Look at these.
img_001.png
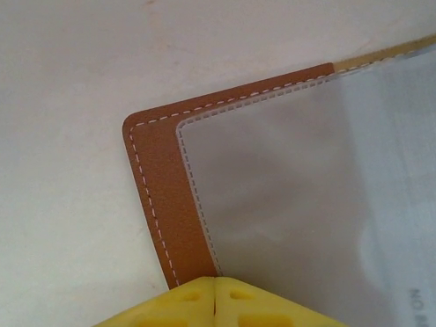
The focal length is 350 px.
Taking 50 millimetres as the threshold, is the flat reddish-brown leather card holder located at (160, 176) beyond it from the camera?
Yes.

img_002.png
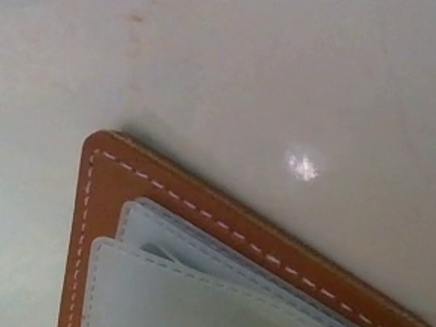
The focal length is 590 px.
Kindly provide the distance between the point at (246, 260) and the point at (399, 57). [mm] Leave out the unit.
36

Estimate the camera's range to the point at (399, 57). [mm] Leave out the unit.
65

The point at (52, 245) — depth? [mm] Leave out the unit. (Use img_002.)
122

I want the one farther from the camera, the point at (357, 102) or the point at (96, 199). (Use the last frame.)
point at (96, 199)

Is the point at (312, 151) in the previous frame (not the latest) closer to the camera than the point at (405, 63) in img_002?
No.

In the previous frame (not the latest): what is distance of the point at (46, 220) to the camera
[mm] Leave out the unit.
97

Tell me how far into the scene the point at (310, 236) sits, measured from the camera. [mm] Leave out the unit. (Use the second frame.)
82

